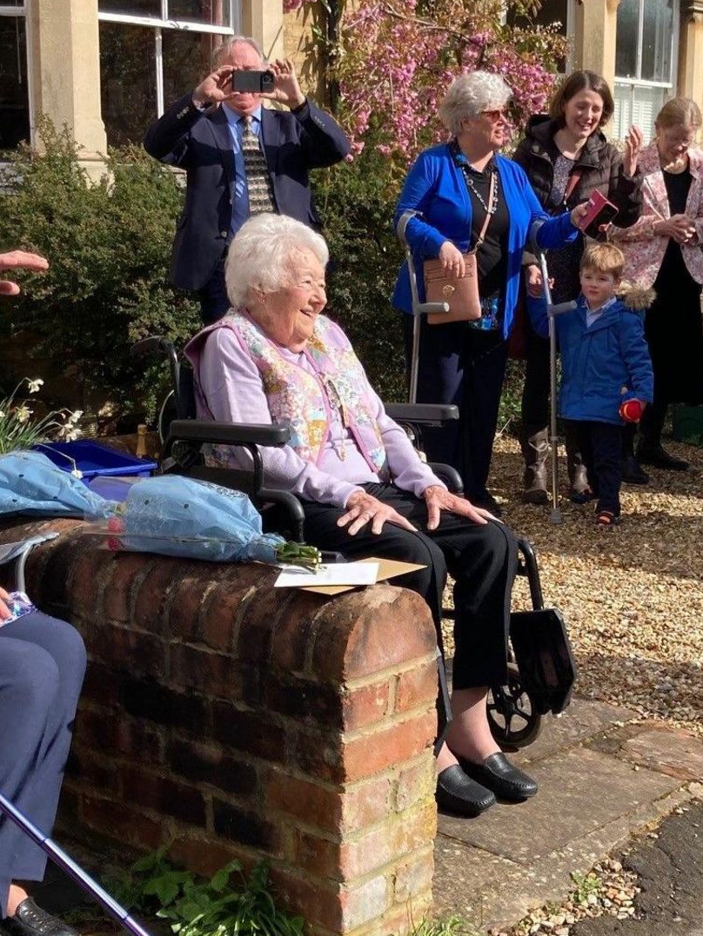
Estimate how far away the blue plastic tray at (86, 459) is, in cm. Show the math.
Opposite edges: (38, 444), (151, 475)
Real size ≈ 33.8 cm
Apparent size = sqrt((151 - 38)^2 + (475 - 444)^2) = 117 px
Focal length ≈ 1480 px
Depth = focal length * real size / apparent size = 1480 * 33.8 / 117 = 427.6 cm
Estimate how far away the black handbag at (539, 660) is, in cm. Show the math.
Opposite edges: (532, 609), (558, 713)
Real size ≈ 26.9 cm
Apparent size = sqrt((558 - 532)^2 + (713 - 609)^2) = 107 px
Depth = focal length * real size / apparent size = 1480 * 26.9 / 107 = 372.1 cm
